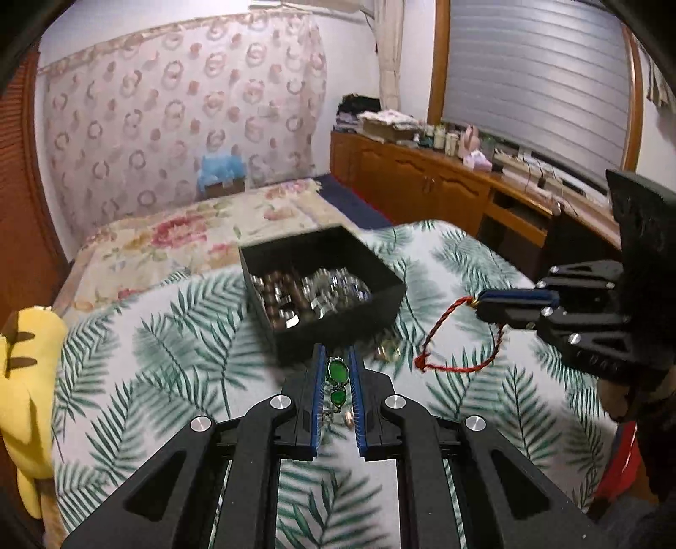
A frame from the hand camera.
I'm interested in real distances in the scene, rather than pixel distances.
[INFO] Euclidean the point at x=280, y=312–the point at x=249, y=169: 197 cm
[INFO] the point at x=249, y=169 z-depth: 184 cm
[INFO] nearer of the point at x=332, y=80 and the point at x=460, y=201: the point at x=460, y=201
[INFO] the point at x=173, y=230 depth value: 97 cm
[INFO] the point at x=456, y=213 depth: 130 cm
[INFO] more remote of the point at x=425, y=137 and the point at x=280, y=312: the point at x=425, y=137
